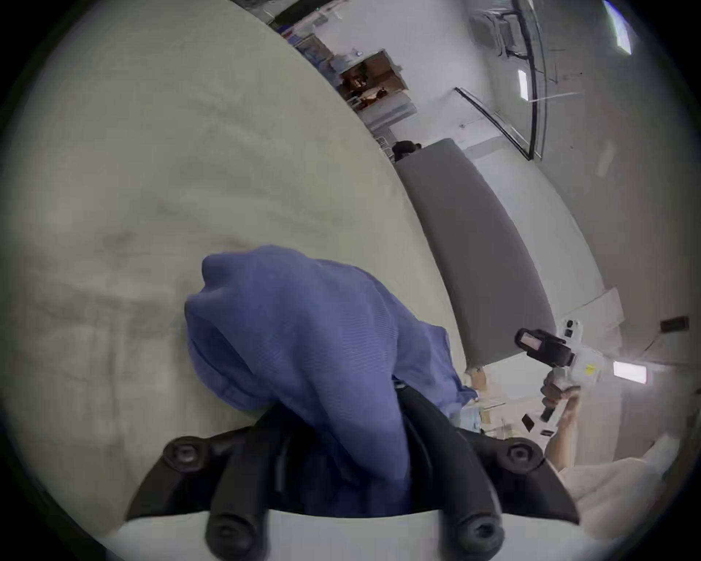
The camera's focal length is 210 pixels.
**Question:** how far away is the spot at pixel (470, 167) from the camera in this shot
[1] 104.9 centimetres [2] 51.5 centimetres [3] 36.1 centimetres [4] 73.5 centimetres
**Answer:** 1

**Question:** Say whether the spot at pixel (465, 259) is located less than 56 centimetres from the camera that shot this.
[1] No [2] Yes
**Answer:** 1

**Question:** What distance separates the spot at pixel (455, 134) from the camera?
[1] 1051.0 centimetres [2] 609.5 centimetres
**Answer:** 2

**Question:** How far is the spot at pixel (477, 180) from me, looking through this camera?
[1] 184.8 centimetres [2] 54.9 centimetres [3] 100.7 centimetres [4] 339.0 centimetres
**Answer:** 3

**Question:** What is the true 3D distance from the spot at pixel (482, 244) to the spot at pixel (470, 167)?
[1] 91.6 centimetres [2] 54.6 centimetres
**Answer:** 2

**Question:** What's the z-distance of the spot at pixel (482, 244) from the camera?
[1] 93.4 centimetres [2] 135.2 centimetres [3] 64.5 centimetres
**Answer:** 1

